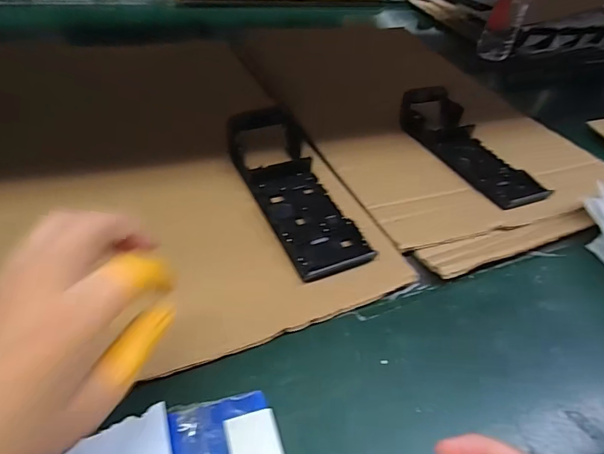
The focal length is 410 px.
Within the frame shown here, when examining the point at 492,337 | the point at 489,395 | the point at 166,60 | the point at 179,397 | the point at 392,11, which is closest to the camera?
the point at 179,397

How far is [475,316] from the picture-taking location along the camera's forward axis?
377 mm

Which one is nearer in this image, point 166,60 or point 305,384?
point 305,384

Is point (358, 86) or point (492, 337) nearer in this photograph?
point (492, 337)

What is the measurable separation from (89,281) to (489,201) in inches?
17.12

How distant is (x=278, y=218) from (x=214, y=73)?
23.90 inches

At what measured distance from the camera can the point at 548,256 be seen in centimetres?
44.2

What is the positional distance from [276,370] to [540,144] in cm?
53.6

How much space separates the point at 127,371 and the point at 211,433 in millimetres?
108

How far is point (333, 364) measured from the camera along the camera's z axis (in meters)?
0.320

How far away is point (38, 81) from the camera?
655 mm

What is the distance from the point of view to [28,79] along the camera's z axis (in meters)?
0.640

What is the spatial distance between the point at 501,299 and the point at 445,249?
68 mm

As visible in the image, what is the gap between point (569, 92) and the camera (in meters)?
1.231

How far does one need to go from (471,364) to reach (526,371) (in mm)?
47

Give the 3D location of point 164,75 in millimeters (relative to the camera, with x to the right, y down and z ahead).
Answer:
(-285, -311, 837)

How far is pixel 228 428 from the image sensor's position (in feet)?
0.886

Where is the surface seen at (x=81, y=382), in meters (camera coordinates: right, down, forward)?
(-0.089, 0.063, 0.166)

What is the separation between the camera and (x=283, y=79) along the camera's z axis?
92.8 cm

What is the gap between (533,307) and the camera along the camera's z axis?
392 mm

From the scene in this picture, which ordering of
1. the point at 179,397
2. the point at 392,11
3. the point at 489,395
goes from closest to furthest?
the point at 179,397, the point at 489,395, the point at 392,11

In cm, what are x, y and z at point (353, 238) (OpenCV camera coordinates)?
(4.9, 1.1, 39.6)

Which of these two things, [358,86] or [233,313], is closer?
[233,313]
